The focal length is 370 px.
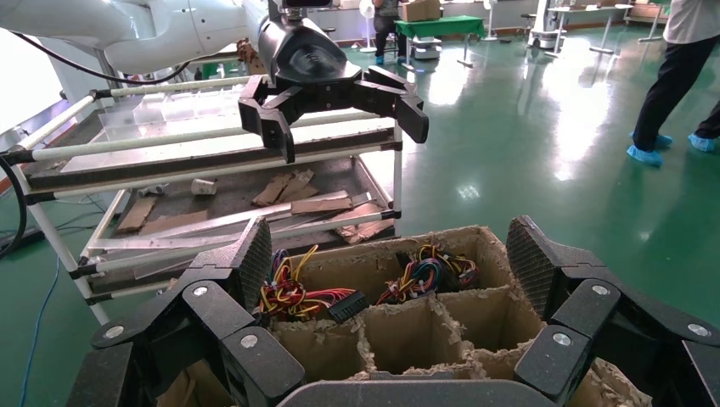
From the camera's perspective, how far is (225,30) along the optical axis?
0.529 meters

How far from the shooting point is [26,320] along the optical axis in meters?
1.725

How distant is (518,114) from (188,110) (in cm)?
328.0

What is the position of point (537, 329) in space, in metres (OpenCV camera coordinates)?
(0.181, 0.127, 0.383)

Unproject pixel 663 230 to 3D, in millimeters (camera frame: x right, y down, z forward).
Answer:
(1722, 130, 2102)

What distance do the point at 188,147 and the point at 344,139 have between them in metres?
0.471

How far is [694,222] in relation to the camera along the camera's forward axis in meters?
2.148

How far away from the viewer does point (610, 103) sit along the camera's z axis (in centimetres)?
388.7

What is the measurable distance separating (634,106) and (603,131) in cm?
85.1

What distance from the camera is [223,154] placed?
42.28 inches

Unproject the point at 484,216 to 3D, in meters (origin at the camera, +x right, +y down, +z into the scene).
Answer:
(0.746, 0.056, 2.276)

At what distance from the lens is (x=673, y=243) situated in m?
1.996

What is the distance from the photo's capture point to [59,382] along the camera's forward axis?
1447 millimetres

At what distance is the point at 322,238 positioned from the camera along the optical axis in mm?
1351

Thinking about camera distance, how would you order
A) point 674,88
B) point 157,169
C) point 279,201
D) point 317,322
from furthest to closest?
point 674,88
point 279,201
point 157,169
point 317,322

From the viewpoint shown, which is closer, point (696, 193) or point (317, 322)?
point (317, 322)

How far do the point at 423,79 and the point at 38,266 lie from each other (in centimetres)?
434.3

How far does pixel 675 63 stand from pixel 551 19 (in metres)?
4.383

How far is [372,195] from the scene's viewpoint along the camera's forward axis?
5.183 feet

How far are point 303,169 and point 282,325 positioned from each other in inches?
58.80

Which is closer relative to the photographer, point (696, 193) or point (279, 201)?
point (279, 201)

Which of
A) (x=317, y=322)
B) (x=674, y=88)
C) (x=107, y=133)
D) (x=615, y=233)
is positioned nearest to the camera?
(x=317, y=322)

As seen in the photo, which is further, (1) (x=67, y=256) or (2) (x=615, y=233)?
(2) (x=615, y=233)
